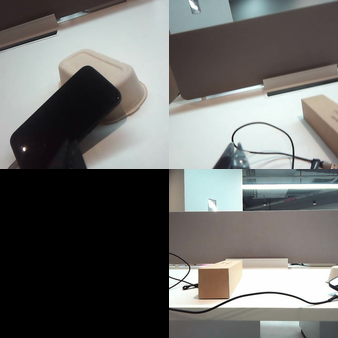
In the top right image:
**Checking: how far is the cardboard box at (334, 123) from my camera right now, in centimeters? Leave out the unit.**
33.5

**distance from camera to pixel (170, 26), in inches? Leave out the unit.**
74.8

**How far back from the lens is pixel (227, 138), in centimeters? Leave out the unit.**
46.8

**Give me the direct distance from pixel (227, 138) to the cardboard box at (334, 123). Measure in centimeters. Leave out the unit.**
28.7

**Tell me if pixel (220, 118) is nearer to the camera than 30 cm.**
no

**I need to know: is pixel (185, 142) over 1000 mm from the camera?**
no

